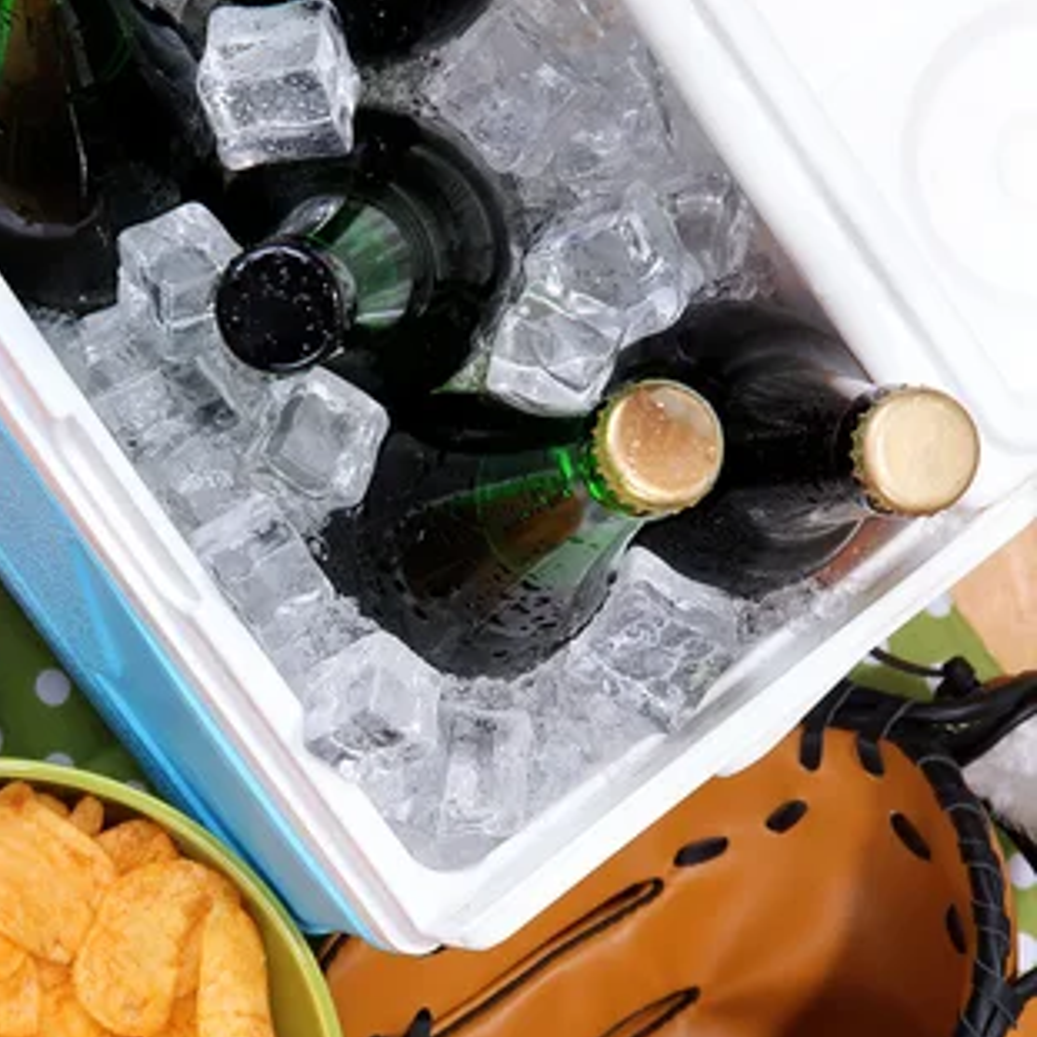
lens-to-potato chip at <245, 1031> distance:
76.6 centimeters
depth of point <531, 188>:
73.5 centimeters
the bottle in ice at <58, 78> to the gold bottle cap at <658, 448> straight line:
16.6 centimeters
